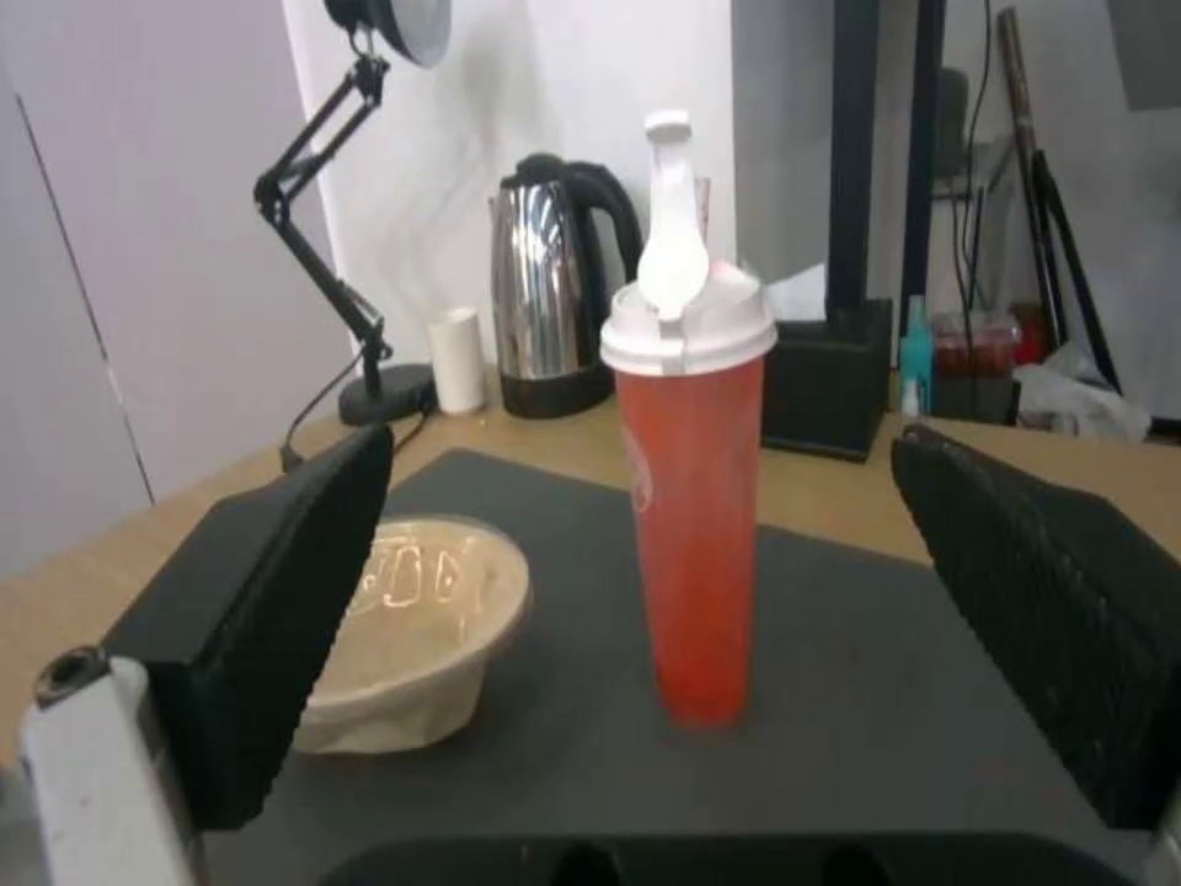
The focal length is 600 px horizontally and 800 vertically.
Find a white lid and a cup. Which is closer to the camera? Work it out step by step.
White lid: pixel (695, 318), depth ~ 26.5 cm
Cup: pixel (453, 334), depth ~ 76.9 cm
Depths: 26.5 < 76.9
Closer to the camera: white lid
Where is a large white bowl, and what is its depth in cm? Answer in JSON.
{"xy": [441, 594], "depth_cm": 41.2}
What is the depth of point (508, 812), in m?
0.319
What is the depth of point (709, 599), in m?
0.319
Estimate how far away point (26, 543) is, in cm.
100.8
